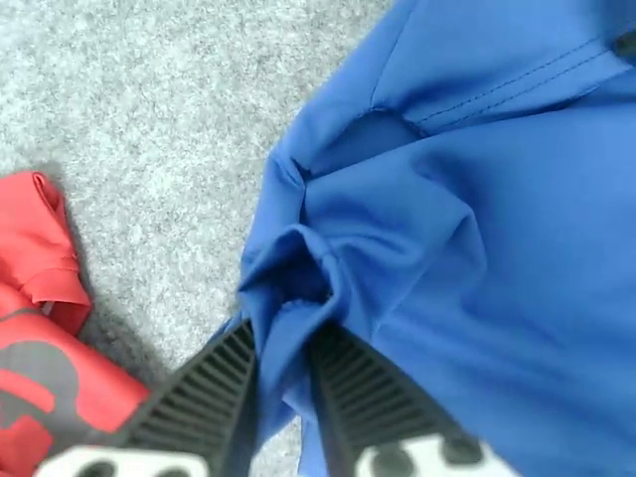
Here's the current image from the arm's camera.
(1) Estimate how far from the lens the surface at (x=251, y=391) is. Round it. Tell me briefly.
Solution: I'd estimate 0.10 m.
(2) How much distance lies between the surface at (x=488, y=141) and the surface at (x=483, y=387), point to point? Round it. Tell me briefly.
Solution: Just about 0.09 m.
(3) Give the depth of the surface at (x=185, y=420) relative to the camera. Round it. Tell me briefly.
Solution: Estimated at 0.09 m.
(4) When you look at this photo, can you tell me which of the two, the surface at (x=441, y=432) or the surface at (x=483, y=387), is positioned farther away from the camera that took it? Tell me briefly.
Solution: I'd go with the surface at (x=483, y=387).
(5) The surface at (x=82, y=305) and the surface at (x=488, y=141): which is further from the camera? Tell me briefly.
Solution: I'd go with the surface at (x=82, y=305).
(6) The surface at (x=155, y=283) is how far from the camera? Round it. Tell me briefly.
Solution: Close to 0.21 m.
